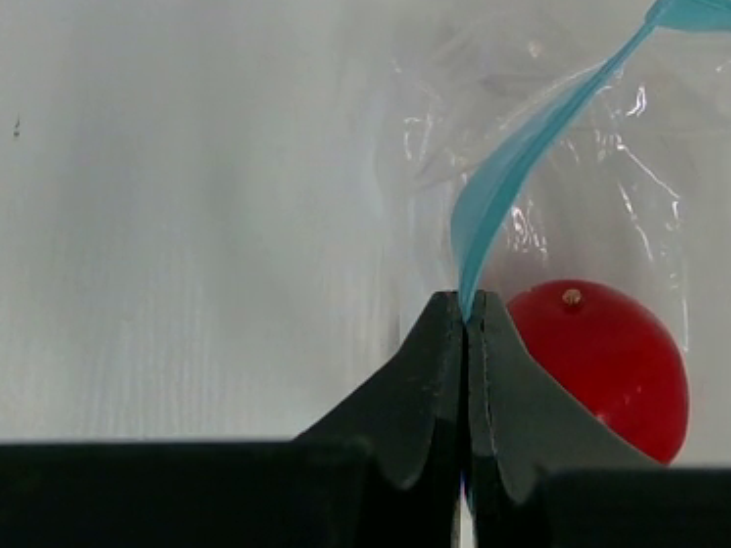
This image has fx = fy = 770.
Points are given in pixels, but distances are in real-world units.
The distance separating the point at x=247, y=273 and the point at x=306, y=0 is roughly 10.0 cm.
Looking through the camera, the point at x=459, y=134 is about 29.3 cm away.
The z-distance from the camera to the point at x=363, y=139 is 28.1 cm.
Measured from the camera, the point at x=306, y=0 is 27.4 cm away.
The range from the camera to the point at x=210, y=269 is 26.6 cm.
Seen from the camera, the point at x=210, y=212 lies at a depth of 26.6 cm.
Along the camera's viewing axis, the point at x=93, y=282 is 25.5 cm out.
From where the picture was taken, the point at x=247, y=273 is about 27.0 cm away.
